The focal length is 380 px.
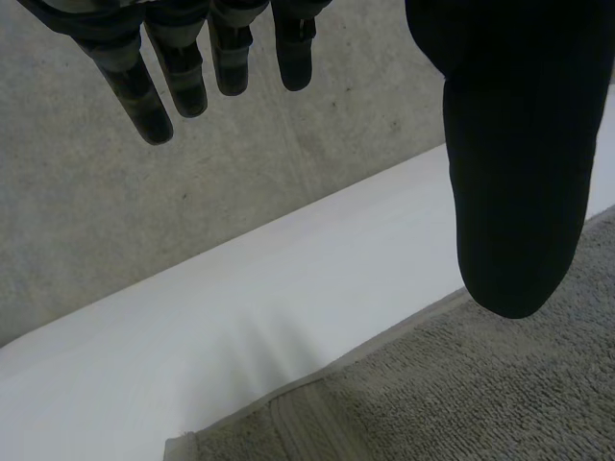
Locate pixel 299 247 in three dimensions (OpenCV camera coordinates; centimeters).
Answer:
(-1.3, 2.0, 55.4)

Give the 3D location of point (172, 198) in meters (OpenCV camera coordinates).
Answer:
(-0.223, -0.058, 0.619)

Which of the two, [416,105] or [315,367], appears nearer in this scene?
[315,367]

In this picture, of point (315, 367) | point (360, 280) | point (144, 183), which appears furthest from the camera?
point (144, 183)

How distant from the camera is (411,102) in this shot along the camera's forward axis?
2.450 ft

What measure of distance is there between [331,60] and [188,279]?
1.474ft

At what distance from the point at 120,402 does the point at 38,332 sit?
307 mm

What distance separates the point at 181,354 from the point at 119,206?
30.3cm

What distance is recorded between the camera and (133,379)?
1.254 feet

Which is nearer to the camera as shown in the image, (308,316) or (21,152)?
(308,316)

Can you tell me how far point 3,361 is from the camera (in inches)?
19.92

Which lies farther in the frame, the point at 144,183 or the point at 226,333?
the point at 144,183

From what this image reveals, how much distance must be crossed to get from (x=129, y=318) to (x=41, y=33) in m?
0.41

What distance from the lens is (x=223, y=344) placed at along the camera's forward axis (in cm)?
40.4

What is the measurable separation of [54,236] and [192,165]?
9.20 inches

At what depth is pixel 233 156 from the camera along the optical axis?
640 millimetres

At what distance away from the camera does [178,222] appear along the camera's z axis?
0.63 m

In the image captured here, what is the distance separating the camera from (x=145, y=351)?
0.42 meters

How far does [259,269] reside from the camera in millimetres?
526

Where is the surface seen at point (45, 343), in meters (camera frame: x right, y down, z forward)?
(-0.364, 0.152, 0.517)

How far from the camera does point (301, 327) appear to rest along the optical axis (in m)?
0.40

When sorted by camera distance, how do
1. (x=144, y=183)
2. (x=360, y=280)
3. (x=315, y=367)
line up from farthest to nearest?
(x=144, y=183)
(x=360, y=280)
(x=315, y=367)

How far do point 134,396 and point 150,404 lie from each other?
26 mm
